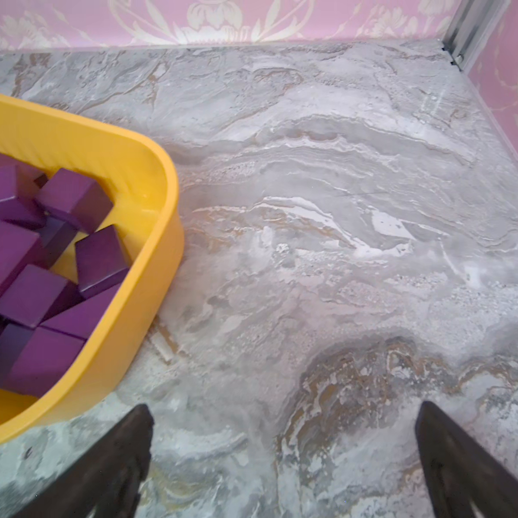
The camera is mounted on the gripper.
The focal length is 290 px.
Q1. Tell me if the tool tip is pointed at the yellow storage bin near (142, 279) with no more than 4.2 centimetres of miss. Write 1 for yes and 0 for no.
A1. 0

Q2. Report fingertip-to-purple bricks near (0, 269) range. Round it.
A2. roughly 18 centimetres

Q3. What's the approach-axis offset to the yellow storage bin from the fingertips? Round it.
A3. roughly 6 centimetres

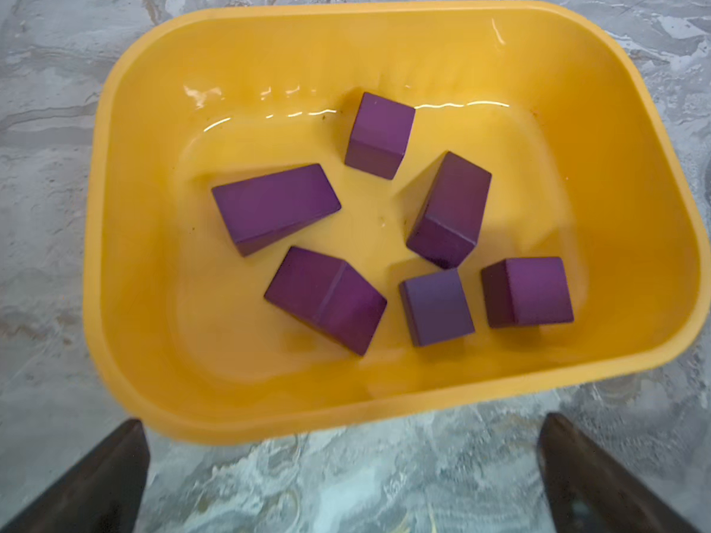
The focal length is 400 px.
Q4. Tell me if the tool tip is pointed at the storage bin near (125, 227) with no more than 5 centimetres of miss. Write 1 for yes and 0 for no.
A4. 0

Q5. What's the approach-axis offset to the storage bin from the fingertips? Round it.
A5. roughly 8 centimetres

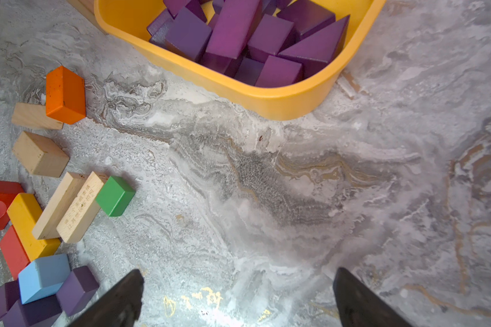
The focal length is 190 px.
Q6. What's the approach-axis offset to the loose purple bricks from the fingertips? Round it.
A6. roughly 6 centimetres

